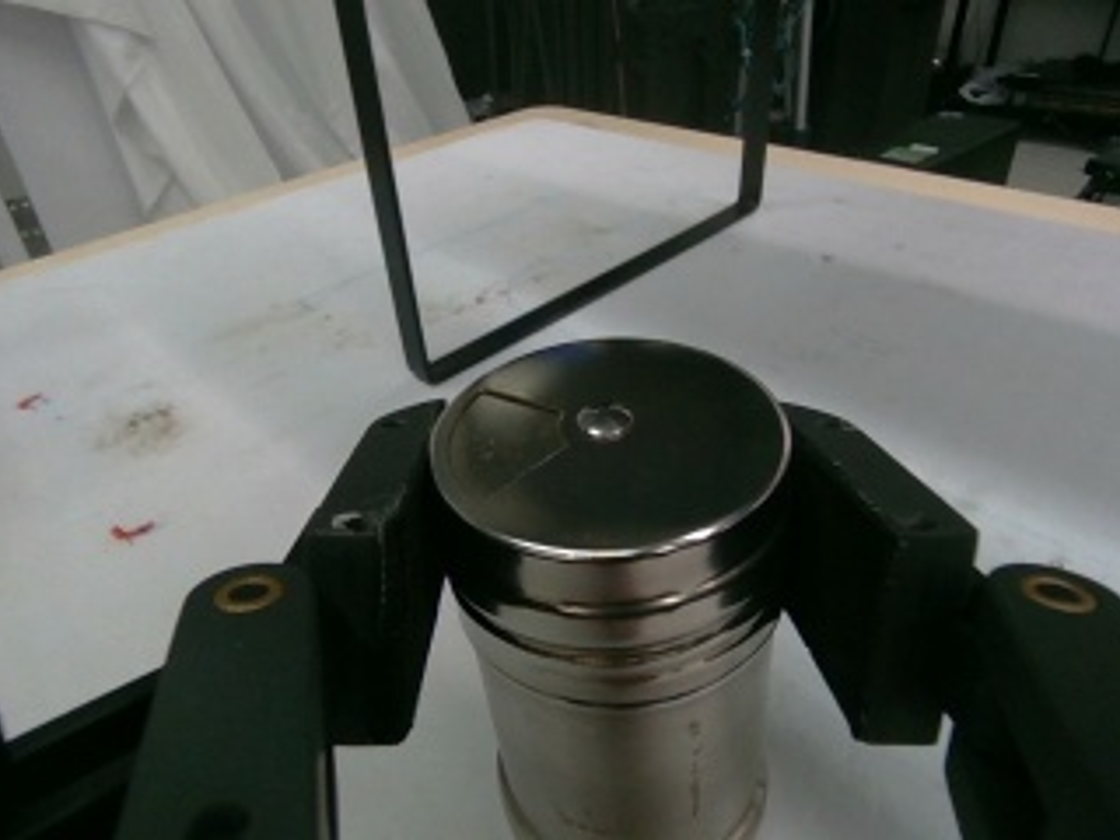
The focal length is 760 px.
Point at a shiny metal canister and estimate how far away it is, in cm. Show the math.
Location: (635, 708)
Edges: (453, 589), (775, 589)
Span in pixels = 775 - 453 = 322 px
Physical span: about 3.2 cm
Distance from the camera = focal length * physical span / span in pixels = 760 * 3.2 / 322 = 7.6 cm
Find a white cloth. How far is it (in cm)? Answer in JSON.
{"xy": [218, 71], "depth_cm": 150.9}
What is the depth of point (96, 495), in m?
0.219
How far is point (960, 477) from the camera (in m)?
0.198
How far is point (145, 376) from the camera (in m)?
0.274
